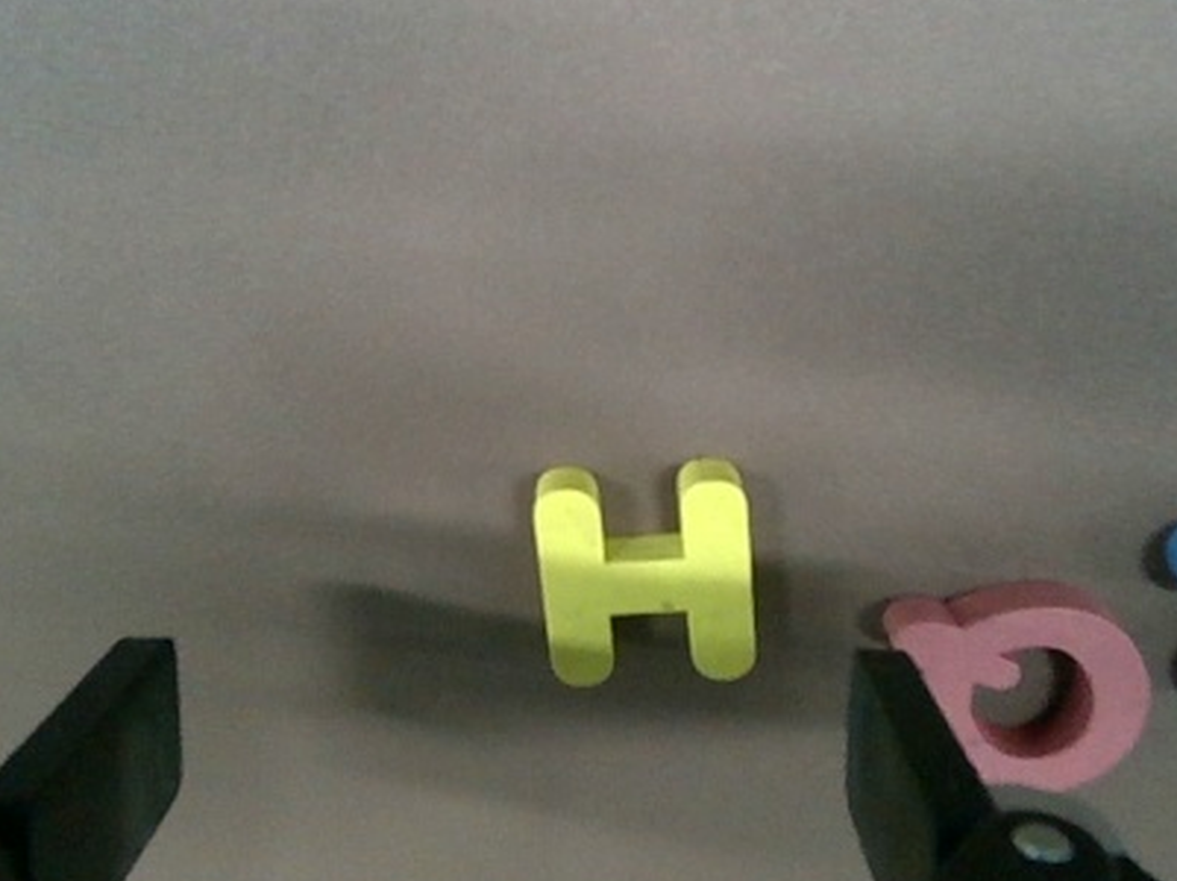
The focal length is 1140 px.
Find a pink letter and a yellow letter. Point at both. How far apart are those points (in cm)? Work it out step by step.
Pink letter: at (961, 641), depth ≈ 16.1 cm
Yellow letter: at (691, 571), depth ≈ 15.9 cm
Difference in the image plane ≈ 4.0 cm
Depth difference = 16.1 - 15.9 = 0.2 cm
Straight-line distance = sqrt(difference in the image plane^2 + depth difference^2) = sqrt(4.0^2 + 0.2^2) = 4.0 cm
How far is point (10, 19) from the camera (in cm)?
15.0
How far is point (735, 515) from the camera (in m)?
0.156
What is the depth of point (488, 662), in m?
0.173
